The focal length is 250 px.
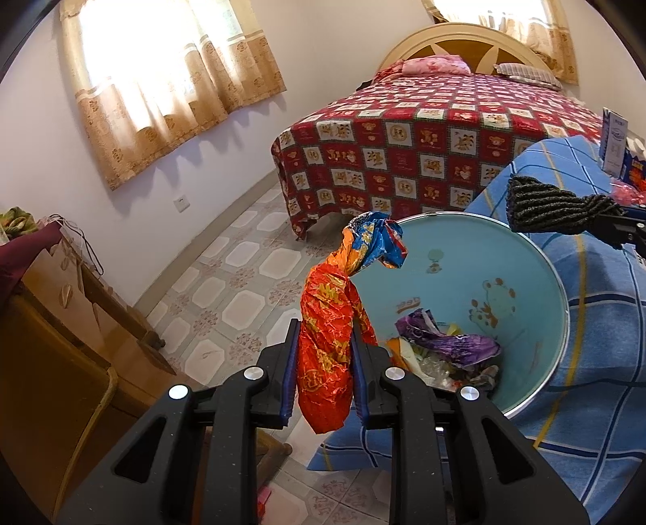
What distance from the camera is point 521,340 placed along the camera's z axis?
0.196m

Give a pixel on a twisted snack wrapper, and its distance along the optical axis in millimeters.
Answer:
[325, 347], 97 millimeters

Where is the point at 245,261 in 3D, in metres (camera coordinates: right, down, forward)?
(-0.428, -0.023, 1.319)

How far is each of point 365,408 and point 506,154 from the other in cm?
74.5

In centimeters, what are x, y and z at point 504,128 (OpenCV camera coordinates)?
(48.0, -36.5, 45.5)

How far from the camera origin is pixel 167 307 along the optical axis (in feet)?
4.040

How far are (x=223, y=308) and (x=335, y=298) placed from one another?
111.8 centimetres

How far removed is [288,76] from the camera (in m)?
1.743

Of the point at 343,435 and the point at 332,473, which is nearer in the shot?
the point at 343,435

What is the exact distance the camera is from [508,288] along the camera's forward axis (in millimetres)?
227

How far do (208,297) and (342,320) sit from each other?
1.252 metres

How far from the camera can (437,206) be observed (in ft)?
2.506

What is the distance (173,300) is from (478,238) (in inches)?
58.24

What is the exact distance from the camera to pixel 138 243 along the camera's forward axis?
1.140m

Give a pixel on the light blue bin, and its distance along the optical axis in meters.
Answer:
(525, 291), 0.197 meters

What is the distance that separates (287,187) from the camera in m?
1.039

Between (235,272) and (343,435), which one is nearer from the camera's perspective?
(343,435)

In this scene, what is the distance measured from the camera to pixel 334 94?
2339 mm
